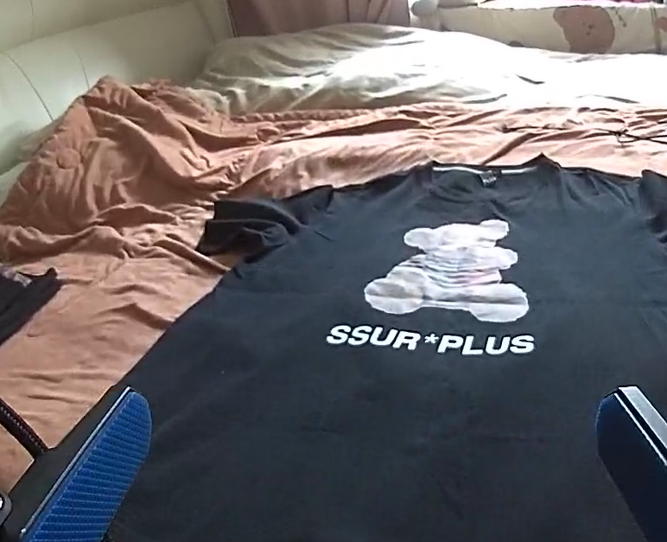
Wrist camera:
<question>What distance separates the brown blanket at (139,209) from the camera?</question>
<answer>0.895 m</answer>
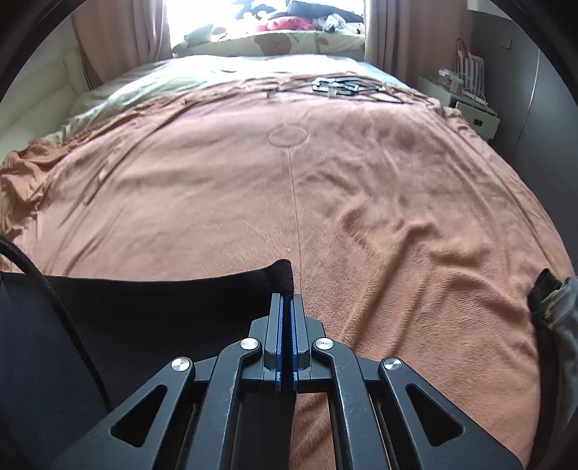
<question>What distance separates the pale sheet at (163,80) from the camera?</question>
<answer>0.564 m</answer>
